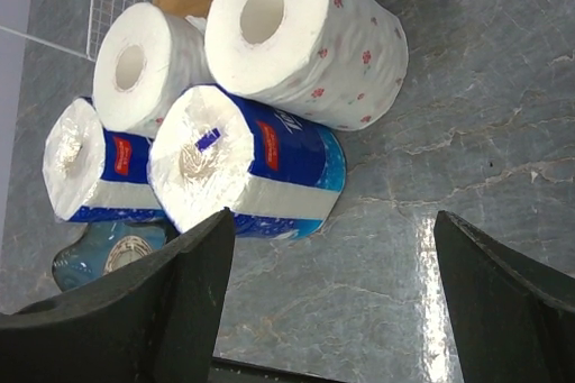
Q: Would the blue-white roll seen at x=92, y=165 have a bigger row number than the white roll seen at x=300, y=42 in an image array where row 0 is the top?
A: Yes.
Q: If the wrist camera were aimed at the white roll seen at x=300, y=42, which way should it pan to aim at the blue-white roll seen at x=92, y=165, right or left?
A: Left.
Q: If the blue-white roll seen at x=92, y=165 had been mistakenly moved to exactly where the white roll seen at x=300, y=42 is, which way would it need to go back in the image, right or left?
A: Left.
